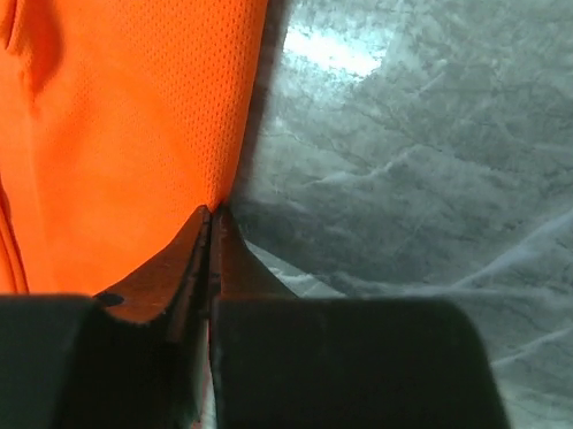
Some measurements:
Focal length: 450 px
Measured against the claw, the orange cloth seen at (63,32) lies left.
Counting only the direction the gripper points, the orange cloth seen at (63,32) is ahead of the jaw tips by 4.5cm.
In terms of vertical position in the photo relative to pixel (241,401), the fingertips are further up.
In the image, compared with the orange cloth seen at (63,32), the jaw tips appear lower.
